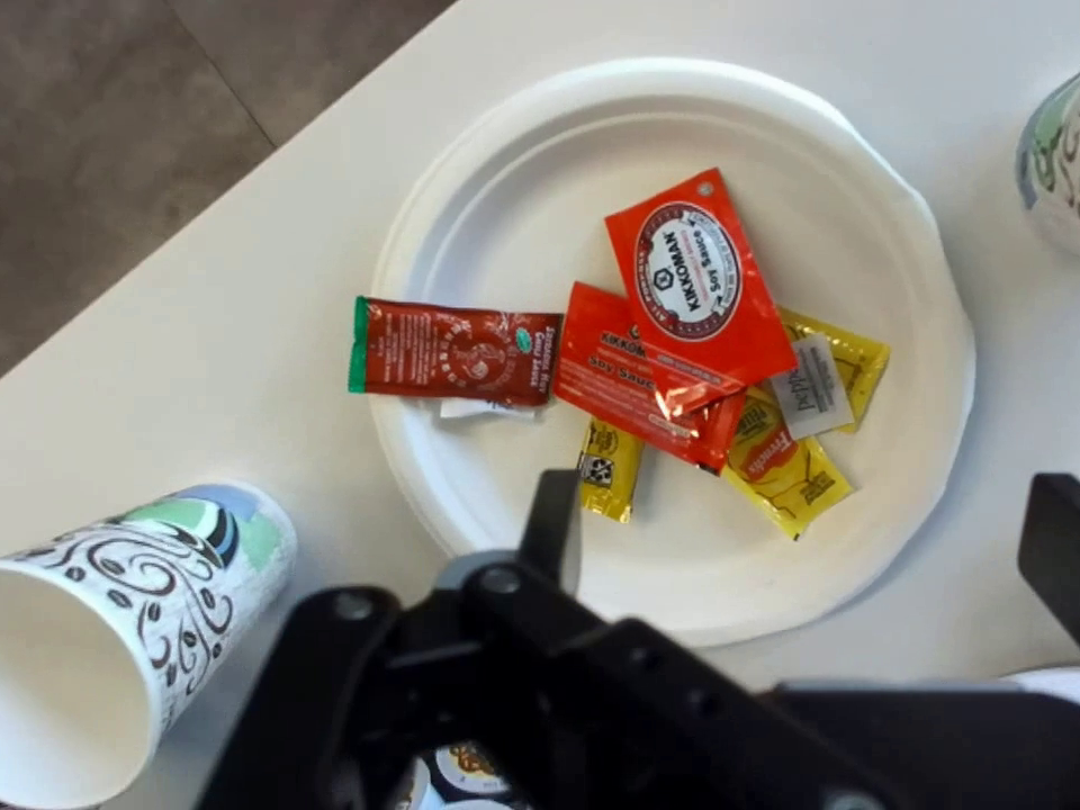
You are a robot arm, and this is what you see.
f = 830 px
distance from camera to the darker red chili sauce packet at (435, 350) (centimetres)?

About 31.2 centimetres

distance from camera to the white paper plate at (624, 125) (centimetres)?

About 28.9 centimetres

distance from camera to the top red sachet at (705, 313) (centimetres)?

About 28.3 centimetres

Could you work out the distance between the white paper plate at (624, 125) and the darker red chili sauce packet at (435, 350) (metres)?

About 0.108 metres

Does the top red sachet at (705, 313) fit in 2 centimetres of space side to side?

Nope

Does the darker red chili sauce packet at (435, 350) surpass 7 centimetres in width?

Nope

